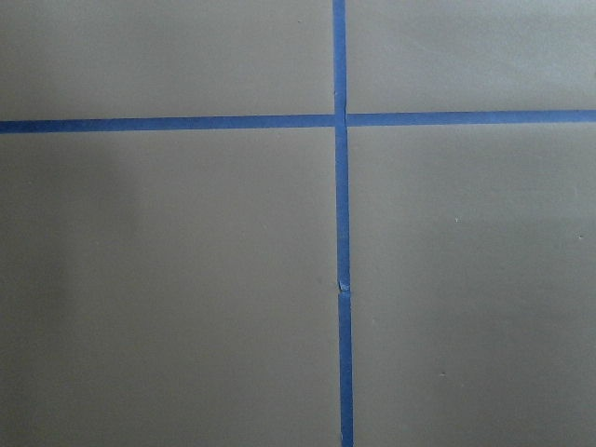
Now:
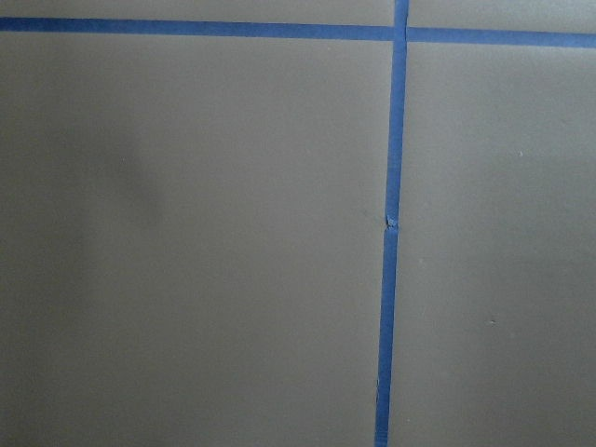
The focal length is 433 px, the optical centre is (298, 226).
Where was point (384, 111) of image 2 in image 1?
[330, 188]
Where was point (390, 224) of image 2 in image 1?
[343, 289]
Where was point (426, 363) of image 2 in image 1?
[385, 416]
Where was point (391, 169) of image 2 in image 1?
[340, 240]
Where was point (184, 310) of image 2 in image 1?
[158, 378]
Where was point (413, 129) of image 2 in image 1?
[357, 203]
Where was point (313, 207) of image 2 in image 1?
[272, 277]
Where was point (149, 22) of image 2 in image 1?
[117, 121]
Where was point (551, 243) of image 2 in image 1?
[491, 299]
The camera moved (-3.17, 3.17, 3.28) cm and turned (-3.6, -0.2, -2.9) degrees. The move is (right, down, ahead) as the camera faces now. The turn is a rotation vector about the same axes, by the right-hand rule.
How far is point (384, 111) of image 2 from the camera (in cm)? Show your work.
Match in image 1: (330, 188)
Lens distortion: small
Corrected for the turn = (330, 188) rotated by (3.6, 0.2, 2.9) degrees = (334, 162)
Shift in y = 162 - 111 = 51 px
Pixels from centre = 162 - 226 = -64 px
Depth = (focal length * move down - pixels from centre * move ahead) / shift = (433 * 3.17 - (-64) * 3.28) / 51 = (1372.61 - (-209.92)) / 51 = 1582.53 / 51 = 31.0 cm
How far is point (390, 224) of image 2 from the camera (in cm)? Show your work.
Match in image 1: (343, 289)
Lens distortion: small
Corrected for the turn = (343, 289) rotated by (3.6, 0.2, 2.9) degrees = (342, 264)
Shift in x = 342 - 390 = -48 px
Pixels from centre = 342 - 298 = 44 px
Depth = (focal length * move right - pixels from centre * move ahead) / shift = (433 * (-3.17) - 44 * 3.28) / (-48) = (-1372.61 - 144.32) / (-48) = -1516.93 / (-48) = 31.6 cm
